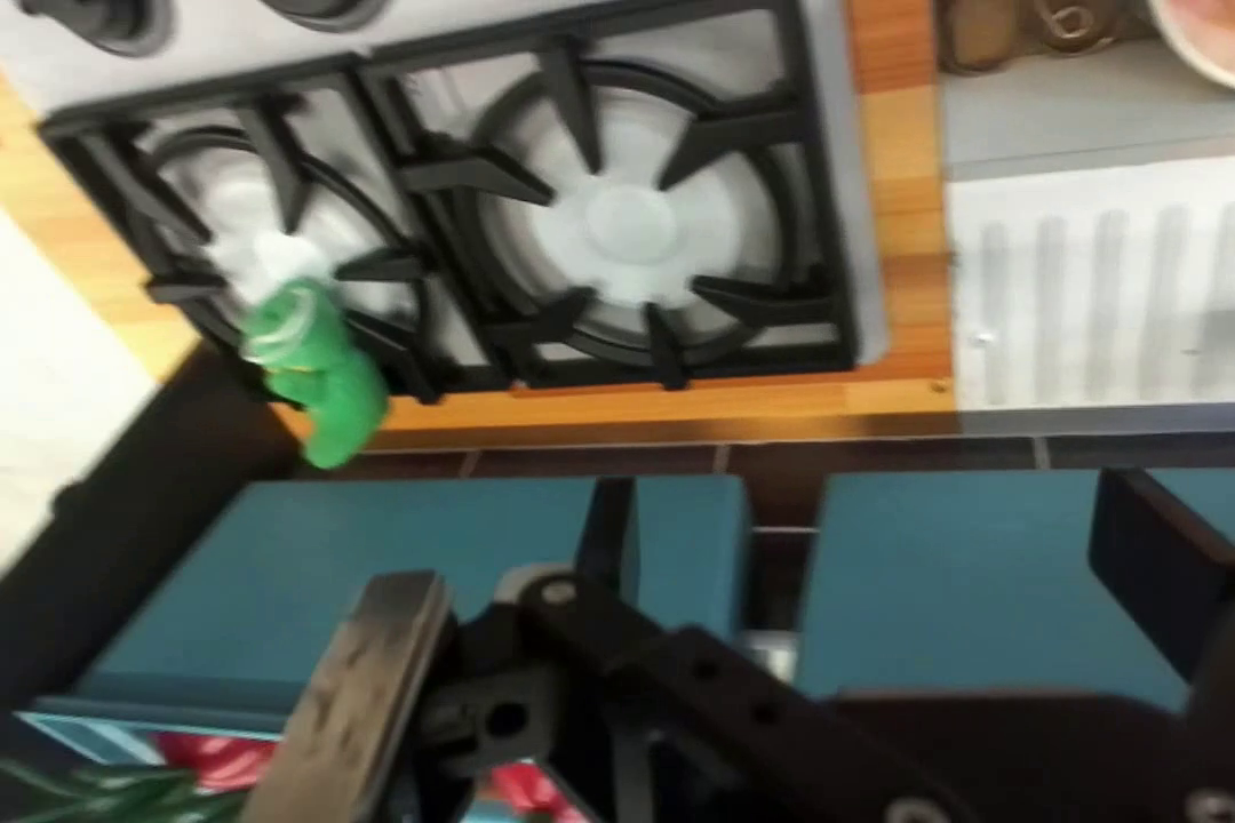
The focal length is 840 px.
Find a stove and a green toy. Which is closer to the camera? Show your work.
Stove: pixel (223, 46), depth ≈ 26.9 cm
Green toy: pixel (323, 377), depth ≈ 30.8 cm
Comparison: 26.9 < 30.8
Answer: stove
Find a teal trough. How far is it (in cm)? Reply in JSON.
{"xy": [333, 532], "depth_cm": 35.2}
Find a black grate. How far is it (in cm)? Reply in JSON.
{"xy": [278, 160], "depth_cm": 27.4}
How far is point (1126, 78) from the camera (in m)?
0.303
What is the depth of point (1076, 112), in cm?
29.3
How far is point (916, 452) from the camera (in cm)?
34.6
